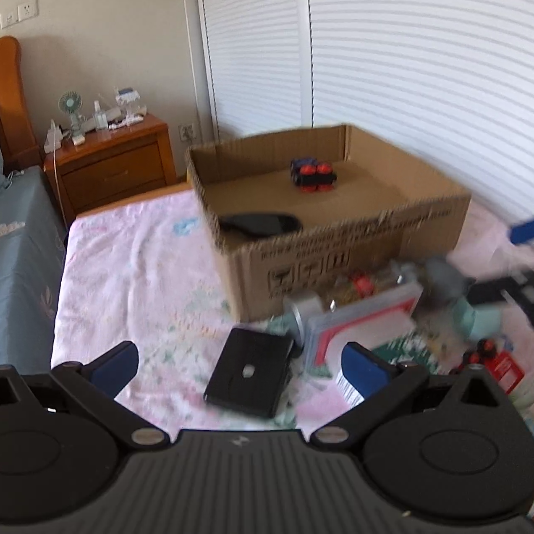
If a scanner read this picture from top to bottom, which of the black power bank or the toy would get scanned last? the black power bank
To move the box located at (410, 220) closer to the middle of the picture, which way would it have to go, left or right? left
